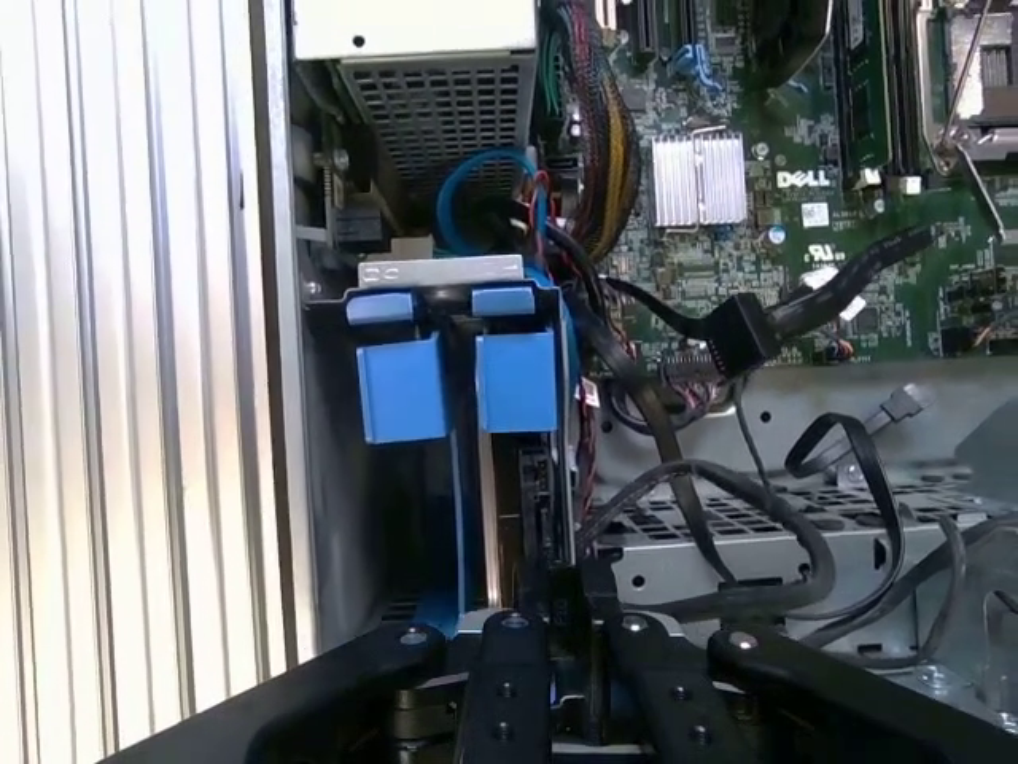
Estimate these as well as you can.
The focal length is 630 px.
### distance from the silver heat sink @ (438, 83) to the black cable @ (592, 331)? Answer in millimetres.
About 87 mm.

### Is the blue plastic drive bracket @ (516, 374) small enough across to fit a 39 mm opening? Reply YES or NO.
YES.

